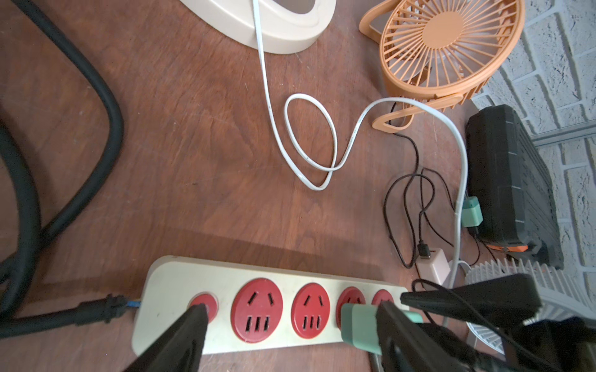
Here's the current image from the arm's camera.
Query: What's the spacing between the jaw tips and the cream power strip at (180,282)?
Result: About 6.4 cm from the cream power strip.
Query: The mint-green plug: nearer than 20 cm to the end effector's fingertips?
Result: yes
